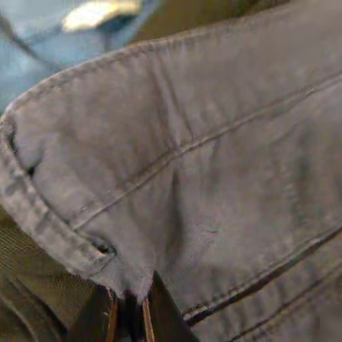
Taking depth into account, the surface at [8, 294] and the surface at [159, 310] are 6.7 centimeters apart.
The distance from the navy garment at pixel [233, 142] to the surface at [168, 21] is 6.7 centimeters.
The z-distance from the camera to the navy garment at pixel [233, 142] is 14.1 centimeters.
The surface at [8, 294] and the surface at [282, 35] differ in depth, and the closer of them is the surface at [8, 294].
The surface at [160, 313] sits 6.5 centimeters from the camera.
Judging by eye, the surface at [159, 310] is 6.6 centimeters from the camera.
A straight line from the surface at [294, 149] to the surface at [3, 175] would be 12.6 centimeters long.
The surface at [294, 149] is at a depth of 15.1 centimeters.
